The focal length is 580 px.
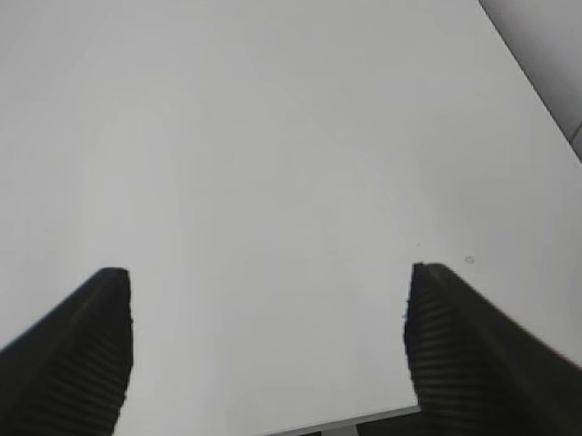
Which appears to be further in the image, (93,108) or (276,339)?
(93,108)

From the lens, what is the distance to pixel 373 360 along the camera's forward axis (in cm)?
35.6

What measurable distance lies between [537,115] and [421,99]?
0.094 m

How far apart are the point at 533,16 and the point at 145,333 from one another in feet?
1.382

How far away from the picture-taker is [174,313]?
361 millimetres

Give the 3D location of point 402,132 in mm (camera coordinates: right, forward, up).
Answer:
(88, 459, 68)

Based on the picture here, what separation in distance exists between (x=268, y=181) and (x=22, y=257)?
17.0 cm

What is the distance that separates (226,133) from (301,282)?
136 millimetres

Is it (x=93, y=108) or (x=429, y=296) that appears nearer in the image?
(x=429, y=296)

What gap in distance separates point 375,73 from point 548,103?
16.7 cm

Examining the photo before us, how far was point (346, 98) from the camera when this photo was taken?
475 mm

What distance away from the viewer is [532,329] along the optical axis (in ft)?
1.238

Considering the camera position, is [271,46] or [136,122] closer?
[136,122]

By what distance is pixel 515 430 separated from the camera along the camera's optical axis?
3.05 inches

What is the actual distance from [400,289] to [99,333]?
1.003ft

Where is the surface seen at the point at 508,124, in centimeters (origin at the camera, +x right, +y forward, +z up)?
(17.6, 47.4, 7.6)

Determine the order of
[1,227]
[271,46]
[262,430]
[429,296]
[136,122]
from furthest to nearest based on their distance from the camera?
1. [271,46]
2. [136,122]
3. [1,227]
4. [262,430]
5. [429,296]

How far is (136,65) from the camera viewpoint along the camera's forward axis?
1.552 ft

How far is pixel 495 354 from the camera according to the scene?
0.086 meters

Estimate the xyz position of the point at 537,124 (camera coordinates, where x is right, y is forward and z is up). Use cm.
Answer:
(19.9, 47.7, 7.6)

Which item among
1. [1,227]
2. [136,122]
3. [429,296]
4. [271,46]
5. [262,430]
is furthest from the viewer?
[271,46]

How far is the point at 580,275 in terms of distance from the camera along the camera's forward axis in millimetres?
403

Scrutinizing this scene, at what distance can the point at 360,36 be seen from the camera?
1.702 feet
